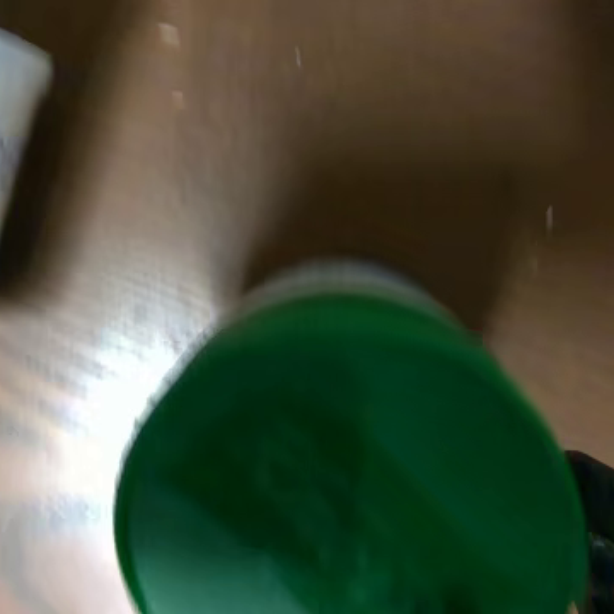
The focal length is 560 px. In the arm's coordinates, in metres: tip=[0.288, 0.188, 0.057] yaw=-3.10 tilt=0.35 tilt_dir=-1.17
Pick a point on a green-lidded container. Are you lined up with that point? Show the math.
Green-lidded container: pixel (350, 452)
Spot straight below the gripper: (258, 507)
Error right in the picture: about 0.015 m
Error up in the picture: about 0.017 m
Picture right, in the arm's axes = (cos(yaw), sin(yaw)) = (cos(-3.10), sin(-3.10)) = (-0.999, -0.042)
Picture up, in the arm's axes = (-sin(yaw), cos(yaw)) = (0.042, -0.999)
Move = error right * picture right + error up * picture up = 0.015 * (-0.999, -0.042) + 0.017 * (0.042, -0.999) = (-0.014, -0.018) m
Goal = tip + move = (0.288, 0.188) + (-0.014, -0.018) = (0.274, 0.170) m
Length of the move = sqrt((-0.014)^2 + (-0.018)^2) = 0.023 m
Lined up (within 0.02 m)? 0.023 >= 0.02, so no
